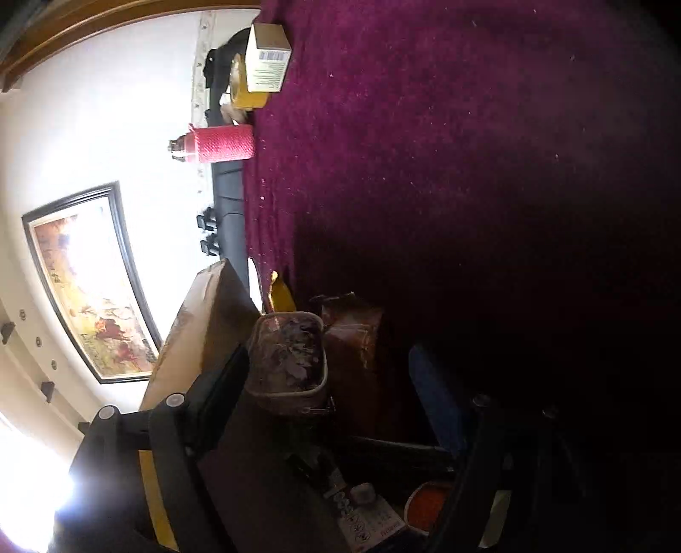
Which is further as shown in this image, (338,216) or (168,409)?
(338,216)

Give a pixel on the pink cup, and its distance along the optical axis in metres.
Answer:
(224, 143), 0.449 metres

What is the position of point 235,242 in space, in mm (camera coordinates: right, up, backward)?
(-571, 223, -1534)

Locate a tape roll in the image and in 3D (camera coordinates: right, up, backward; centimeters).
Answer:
(241, 86), at (-14.2, 31.5, -32.5)

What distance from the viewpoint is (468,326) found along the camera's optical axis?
0.355 feet

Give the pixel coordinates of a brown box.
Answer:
(204, 323)

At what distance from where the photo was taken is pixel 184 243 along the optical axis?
1.59 m

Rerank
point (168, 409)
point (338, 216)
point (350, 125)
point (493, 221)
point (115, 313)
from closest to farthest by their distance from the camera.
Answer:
point (168, 409), point (493, 221), point (350, 125), point (338, 216), point (115, 313)

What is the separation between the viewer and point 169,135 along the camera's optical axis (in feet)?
3.94

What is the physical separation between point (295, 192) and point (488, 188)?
252 millimetres

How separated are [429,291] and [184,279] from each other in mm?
1925

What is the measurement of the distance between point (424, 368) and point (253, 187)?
0.54 metres

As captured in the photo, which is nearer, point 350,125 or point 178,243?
point 350,125

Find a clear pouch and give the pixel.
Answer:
(290,362)

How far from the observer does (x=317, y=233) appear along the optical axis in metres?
0.26

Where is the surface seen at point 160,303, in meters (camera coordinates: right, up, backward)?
(-1.280, -0.192, -1.699)

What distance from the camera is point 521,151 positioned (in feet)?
0.21

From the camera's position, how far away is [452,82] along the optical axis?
0.08 m

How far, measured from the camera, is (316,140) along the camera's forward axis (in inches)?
8.89

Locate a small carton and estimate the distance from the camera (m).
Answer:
(268, 60), 0.240 m

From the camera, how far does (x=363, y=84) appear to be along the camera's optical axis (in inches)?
5.44

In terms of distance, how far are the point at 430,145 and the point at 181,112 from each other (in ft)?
5.58

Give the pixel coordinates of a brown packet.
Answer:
(358, 340)
